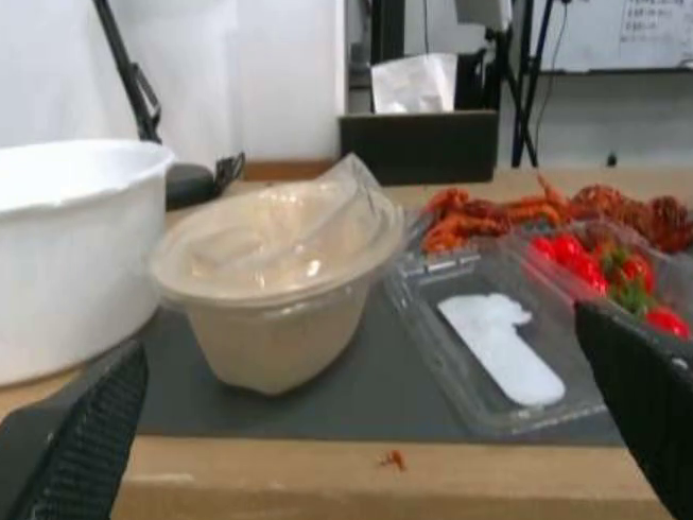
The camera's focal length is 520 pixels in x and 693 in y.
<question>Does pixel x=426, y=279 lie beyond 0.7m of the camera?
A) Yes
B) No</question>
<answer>B) No</answer>
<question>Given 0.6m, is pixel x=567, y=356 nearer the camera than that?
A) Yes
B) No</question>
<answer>A) Yes</answer>
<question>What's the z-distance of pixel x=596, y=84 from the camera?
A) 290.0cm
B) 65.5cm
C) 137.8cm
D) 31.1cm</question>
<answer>A) 290.0cm</answer>
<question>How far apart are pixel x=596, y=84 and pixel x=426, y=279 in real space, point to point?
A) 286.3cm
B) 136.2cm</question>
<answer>A) 286.3cm</answer>
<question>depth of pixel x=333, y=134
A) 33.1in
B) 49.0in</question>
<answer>A) 33.1in</answer>
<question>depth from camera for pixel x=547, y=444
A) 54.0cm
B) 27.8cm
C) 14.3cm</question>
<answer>B) 27.8cm</answer>
